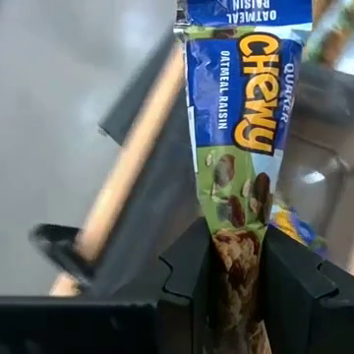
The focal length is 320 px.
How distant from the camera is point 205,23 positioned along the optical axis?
3.02 inches

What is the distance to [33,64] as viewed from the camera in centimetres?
145.6

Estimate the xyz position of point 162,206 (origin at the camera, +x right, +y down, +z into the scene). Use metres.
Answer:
(-0.012, 0.027, 0.286)

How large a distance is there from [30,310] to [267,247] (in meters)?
0.06

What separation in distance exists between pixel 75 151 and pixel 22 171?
9.00 inches

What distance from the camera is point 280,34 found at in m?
0.07

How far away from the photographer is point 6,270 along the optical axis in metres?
1.21

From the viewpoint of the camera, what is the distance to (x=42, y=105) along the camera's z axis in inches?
54.56

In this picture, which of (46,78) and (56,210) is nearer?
(56,210)

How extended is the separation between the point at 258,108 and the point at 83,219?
1.20 m

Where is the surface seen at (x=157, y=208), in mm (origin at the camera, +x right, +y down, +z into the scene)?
(-16, 27, 284)

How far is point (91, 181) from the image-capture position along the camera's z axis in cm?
124.8

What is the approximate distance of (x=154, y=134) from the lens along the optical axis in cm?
29.5

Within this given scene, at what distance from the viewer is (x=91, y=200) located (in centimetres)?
122.8

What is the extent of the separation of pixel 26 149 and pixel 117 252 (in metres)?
1.23

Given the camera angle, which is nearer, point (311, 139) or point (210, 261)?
point (210, 261)

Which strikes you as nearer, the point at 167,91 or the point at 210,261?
the point at 210,261

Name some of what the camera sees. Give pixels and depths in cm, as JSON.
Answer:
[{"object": "blue-and-green shiny-wrapped granola bar", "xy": [241, 128], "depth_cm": 7.7}]
